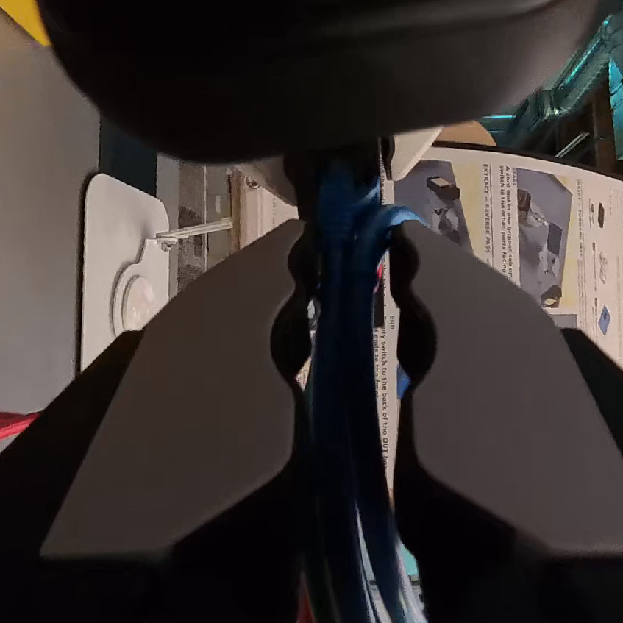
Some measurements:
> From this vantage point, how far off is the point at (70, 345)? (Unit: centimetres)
47.0 cm
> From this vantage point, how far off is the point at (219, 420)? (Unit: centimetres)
8.2 cm
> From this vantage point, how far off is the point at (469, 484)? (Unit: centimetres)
7.1 cm
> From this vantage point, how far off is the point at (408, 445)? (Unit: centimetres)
7.6 cm
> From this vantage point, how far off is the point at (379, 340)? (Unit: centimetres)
47.6 cm
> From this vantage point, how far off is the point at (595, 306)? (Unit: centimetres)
57.1 cm
